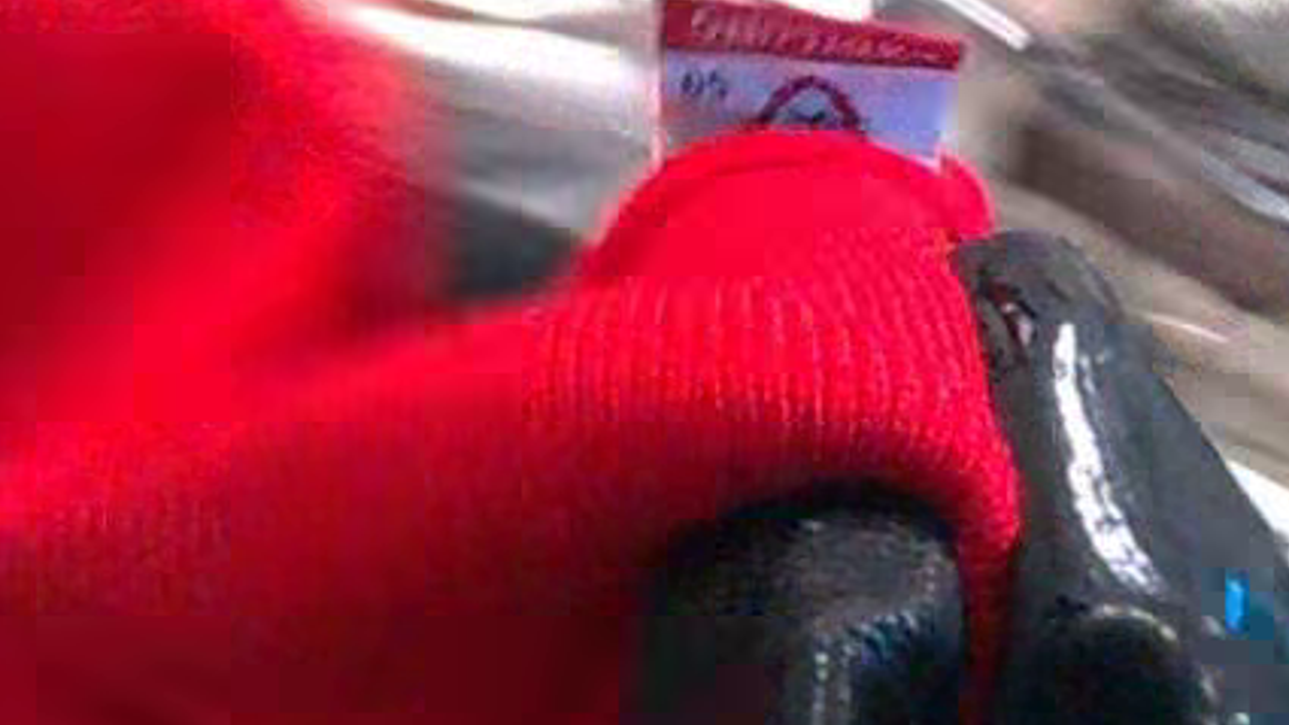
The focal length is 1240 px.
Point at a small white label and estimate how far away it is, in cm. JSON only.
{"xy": [805, 74], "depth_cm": 10.5}
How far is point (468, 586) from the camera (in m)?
0.062
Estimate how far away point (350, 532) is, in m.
0.064
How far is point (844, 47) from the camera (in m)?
0.106
